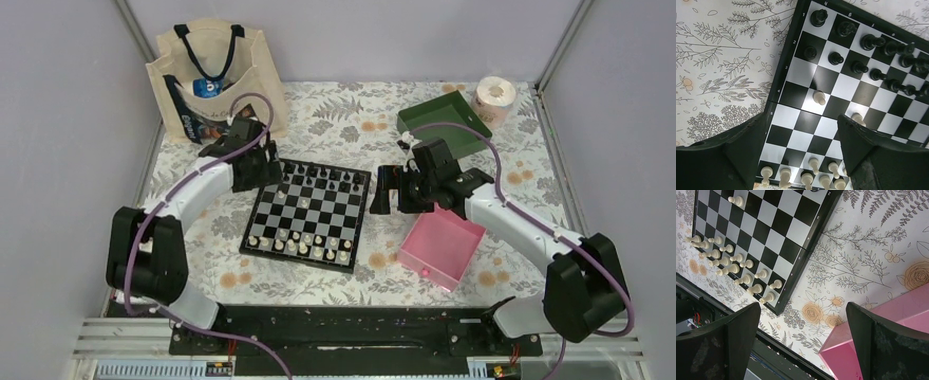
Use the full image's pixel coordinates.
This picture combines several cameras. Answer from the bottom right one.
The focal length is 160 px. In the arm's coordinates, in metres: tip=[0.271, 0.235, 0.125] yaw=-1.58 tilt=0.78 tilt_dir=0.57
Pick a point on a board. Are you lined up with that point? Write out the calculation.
Board: at (775, 225)
Where the gripper would land, going straight down: (836, 283)
Error right in the image ~ -0.098 m
Error up in the image ~ 0.090 m
Image right, in the arm's axes = (cos(yaw), sin(yaw)) = (cos(-1.58), sin(-1.58)) = (-0.009, -1.000)
Image up, in the arm's axes = (-sin(yaw), cos(yaw)) = (1.000, -0.009)
Move = error right * image right + error up * image up = -0.098 * (-0.009, -1.000) + 0.090 * (1.000, -0.009) = (0.091, 0.097) m
Target = tip + move = (0.271, 0.235) + (0.091, 0.097) = (0.362, 0.332) m
Length of the move = sqrt(0.091**2 + 0.097**2) = 0.133 m
Lined up (within 0.02 m)? 0.133 >= 0.02, so no
